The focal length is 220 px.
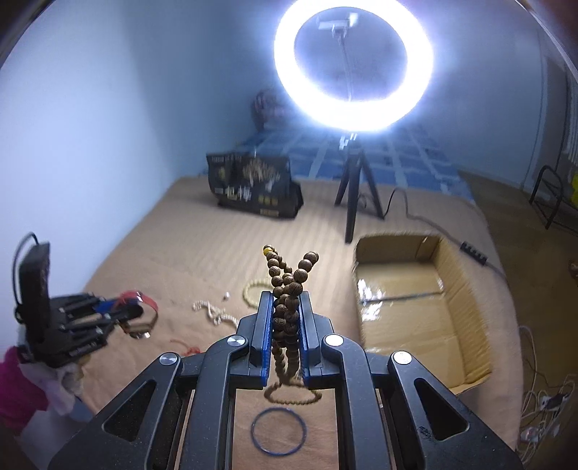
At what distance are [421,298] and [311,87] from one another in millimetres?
393

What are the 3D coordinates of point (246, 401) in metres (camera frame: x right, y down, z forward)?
(-0.049, 0.209, 0.232)

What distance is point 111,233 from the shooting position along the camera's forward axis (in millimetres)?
500

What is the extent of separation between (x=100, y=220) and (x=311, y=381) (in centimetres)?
66.1

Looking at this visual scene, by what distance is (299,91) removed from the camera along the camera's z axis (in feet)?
1.06

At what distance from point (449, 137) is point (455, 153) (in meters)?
0.14

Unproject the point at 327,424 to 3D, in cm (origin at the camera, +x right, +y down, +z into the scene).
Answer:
(5.2, 22.3, 19.8)

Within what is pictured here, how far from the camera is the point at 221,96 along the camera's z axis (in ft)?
2.70

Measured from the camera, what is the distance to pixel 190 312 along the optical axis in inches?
13.55

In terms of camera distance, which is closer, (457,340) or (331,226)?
(457,340)

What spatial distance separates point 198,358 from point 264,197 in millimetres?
444

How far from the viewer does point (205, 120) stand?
78.0 centimetres

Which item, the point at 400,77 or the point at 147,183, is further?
the point at 147,183

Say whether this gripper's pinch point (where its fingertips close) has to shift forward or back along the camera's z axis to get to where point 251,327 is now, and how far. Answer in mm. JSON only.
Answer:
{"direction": "back", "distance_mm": 41}

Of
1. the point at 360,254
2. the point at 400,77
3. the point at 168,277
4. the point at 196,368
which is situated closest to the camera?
the point at 196,368

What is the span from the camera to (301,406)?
221 millimetres

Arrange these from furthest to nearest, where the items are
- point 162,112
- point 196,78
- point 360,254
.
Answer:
point 196,78, point 162,112, point 360,254

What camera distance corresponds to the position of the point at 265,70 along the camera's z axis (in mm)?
1089

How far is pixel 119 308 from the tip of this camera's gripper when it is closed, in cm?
20.5

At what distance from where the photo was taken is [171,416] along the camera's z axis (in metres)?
0.04

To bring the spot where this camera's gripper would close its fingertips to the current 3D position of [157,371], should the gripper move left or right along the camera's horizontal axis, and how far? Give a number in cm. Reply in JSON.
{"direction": "left", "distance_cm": 4.2}

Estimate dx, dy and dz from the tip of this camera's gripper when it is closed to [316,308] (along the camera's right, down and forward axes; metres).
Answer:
(0.048, 0.068, 0.196)

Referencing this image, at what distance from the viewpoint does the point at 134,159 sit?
53.2 cm

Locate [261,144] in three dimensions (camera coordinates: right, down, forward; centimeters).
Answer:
(-10.8, -45.0, 97.3)

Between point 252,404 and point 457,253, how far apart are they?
17.84 inches

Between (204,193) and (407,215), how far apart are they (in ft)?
1.87

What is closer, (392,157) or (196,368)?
(196,368)
